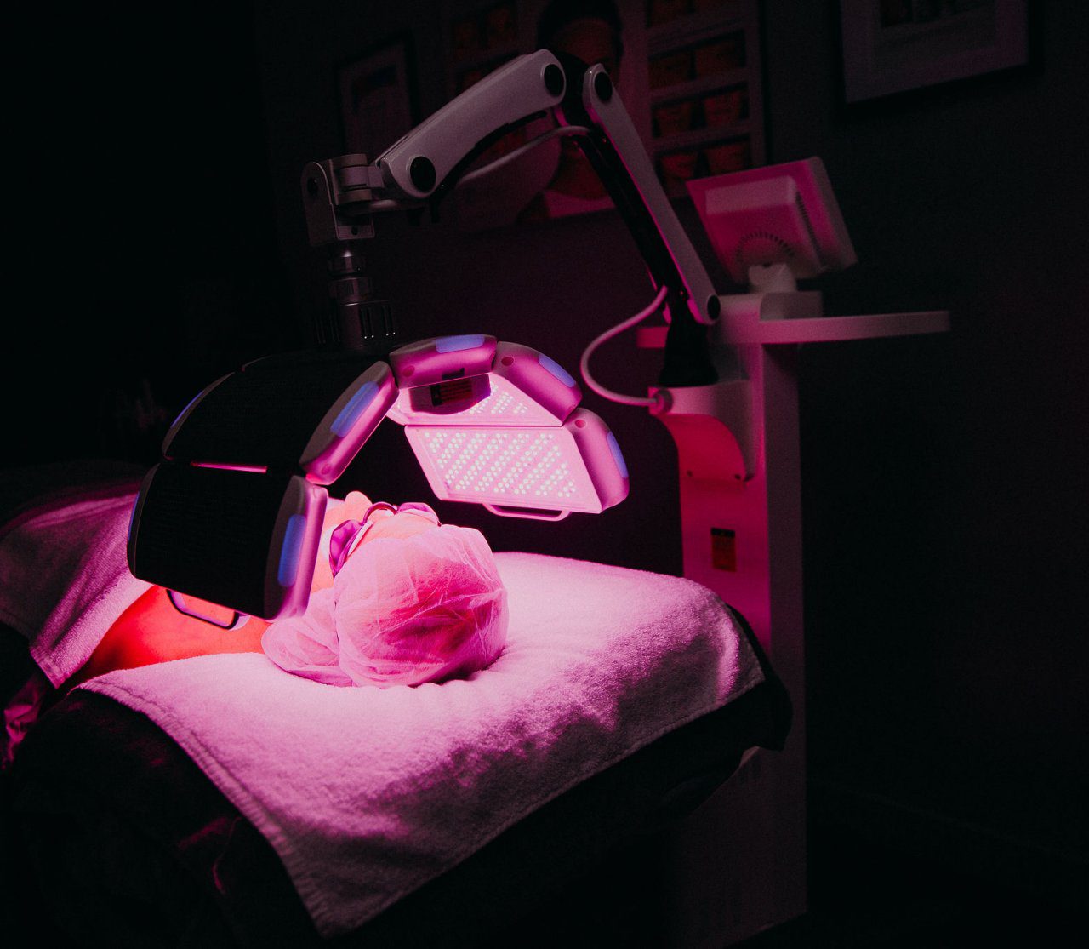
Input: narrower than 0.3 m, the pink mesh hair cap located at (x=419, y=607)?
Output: yes
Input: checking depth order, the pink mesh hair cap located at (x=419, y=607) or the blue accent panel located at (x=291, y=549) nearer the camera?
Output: the blue accent panel
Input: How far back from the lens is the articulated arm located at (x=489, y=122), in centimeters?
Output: 140.4 cm
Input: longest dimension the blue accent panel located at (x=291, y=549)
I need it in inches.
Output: 2.8 in
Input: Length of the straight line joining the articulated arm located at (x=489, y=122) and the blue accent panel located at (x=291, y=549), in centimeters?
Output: 53.4 cm
